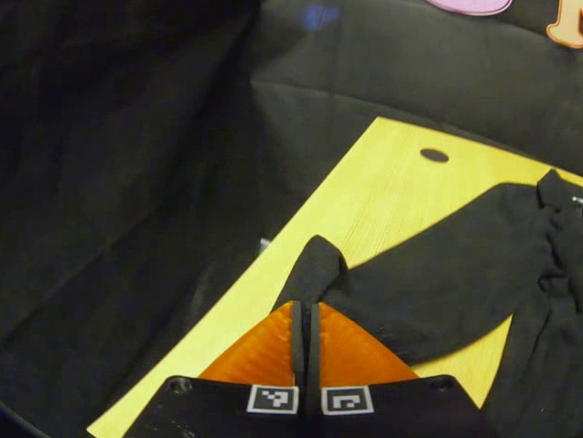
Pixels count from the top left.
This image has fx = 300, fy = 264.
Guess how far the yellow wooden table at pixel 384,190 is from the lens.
Around 344 millimeters
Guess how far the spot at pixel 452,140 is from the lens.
Around 493 millimeters
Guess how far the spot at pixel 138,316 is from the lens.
Around 506 millimeters
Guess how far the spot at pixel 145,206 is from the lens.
Around 482 millimeters
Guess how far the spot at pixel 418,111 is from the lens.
Around 649 millimeters
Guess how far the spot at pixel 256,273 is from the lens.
Around 242 millimeters
